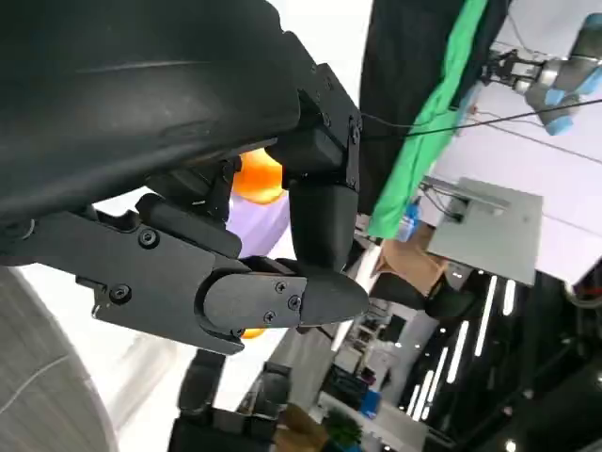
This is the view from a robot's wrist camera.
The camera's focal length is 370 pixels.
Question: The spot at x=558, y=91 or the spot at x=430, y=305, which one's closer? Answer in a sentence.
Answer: The spot at x=558, y=91 is the nearer one.

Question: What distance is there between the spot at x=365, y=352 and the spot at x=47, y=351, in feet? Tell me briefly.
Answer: approx 17.8 ft

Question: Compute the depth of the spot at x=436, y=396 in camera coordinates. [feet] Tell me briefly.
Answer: Roughly 18.2 ft from the viewpoint.

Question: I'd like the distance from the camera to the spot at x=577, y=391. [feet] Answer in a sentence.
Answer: It's roughly 10.7 ft from the lens.

